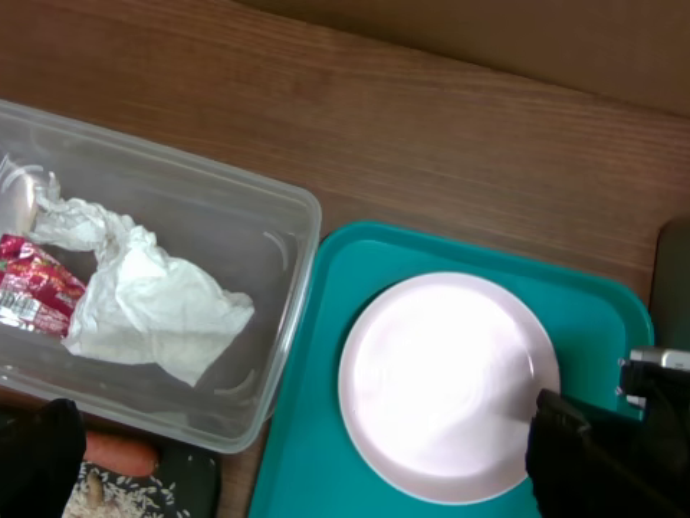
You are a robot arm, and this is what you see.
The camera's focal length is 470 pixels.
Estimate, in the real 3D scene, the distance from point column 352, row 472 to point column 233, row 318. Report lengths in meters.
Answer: 0.164 m
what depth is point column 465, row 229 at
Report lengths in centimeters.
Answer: 44.3 cm
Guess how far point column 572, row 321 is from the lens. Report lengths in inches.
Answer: 17.0 in
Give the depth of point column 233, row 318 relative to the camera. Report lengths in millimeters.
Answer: 386 mm
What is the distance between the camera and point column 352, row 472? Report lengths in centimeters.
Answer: 39.5 cm
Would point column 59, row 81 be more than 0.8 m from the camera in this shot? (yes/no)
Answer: no
